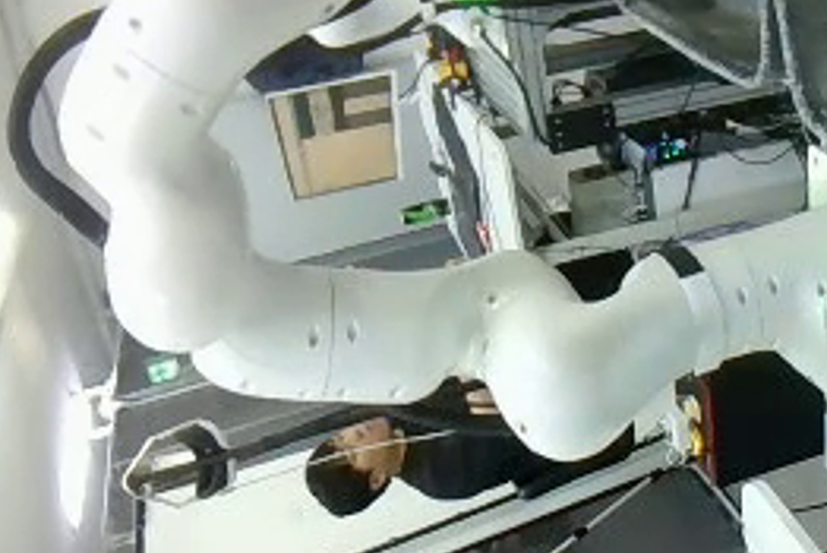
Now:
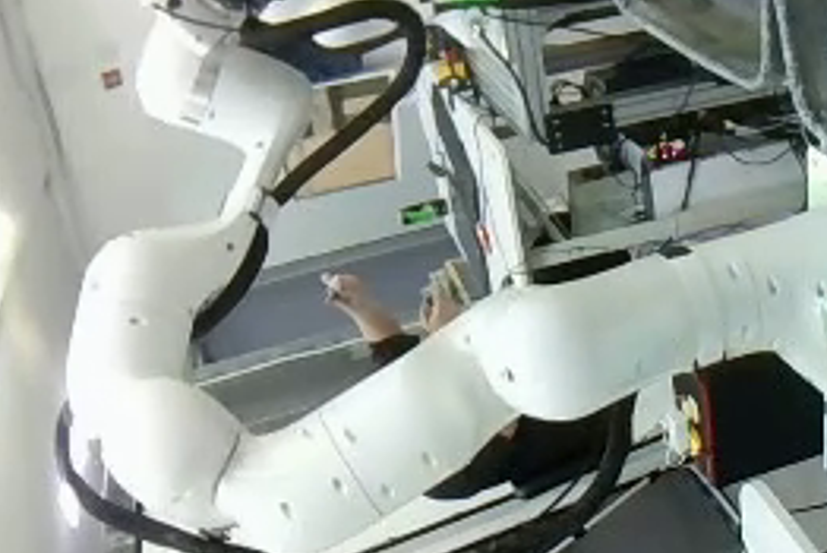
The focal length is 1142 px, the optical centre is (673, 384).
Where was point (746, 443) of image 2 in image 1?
[747, 443]
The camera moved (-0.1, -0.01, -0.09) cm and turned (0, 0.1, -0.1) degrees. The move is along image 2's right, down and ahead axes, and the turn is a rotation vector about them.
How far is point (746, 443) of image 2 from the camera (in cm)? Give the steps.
Match in image 1: (747, 443)
Lens distortion: small
Without the rotation = (747, 443) rotated by (0, -0.1, 0.1) degrees = (745, 443)
Disparity in x = 745 - 746 = -1 px, too small to triangulate
Estimated depth: about 242.9 cm
